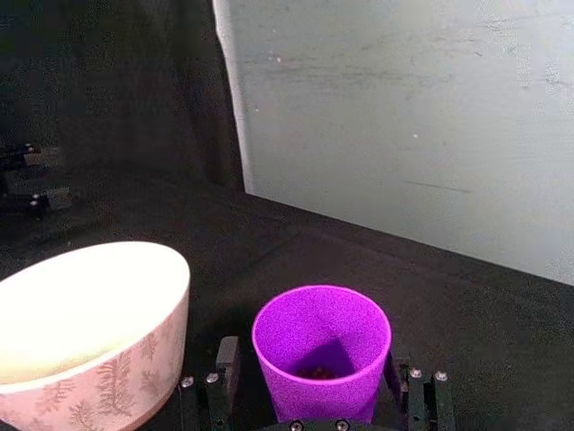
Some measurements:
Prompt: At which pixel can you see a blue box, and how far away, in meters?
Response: not in this picture

Prompt: Please report the distance between the lens and the spot at (79, 257). Answer in meters.
Response: around 0.260 m

Prompt: From this vantage point, how far off is the bowl @ (91, 306)? Answer in meters.
Response: around 0.266 m

Prompt: dist the spot at (111, 30) to the spot at (449, 329)? Answer in meters.
Response: around 0.831 m

Prompt: So which is further, the spot at (560, 403) or the cup @ (322, 358)?
Response: the spot at (560, 403)

